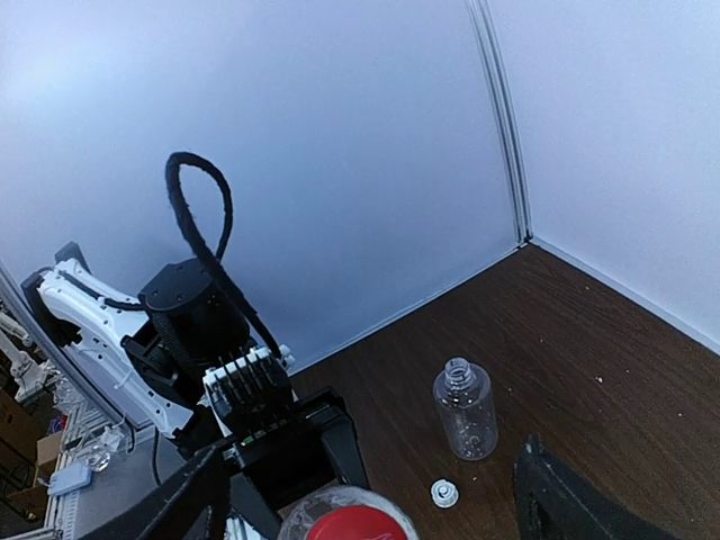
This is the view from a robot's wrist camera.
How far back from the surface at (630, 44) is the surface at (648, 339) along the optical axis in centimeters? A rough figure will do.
Roughly 11cm farther from the camera.
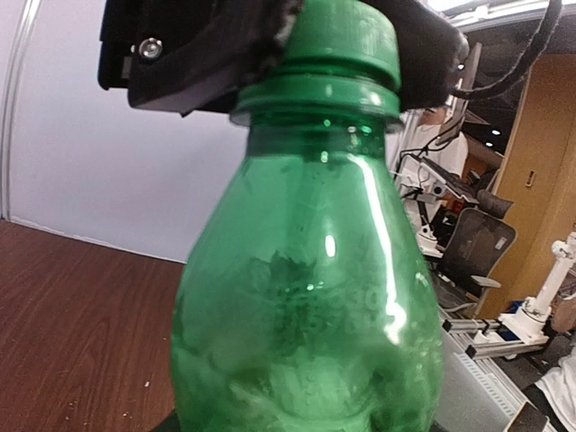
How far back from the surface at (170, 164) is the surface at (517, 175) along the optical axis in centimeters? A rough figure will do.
Roughly 161cm farther from the camera.
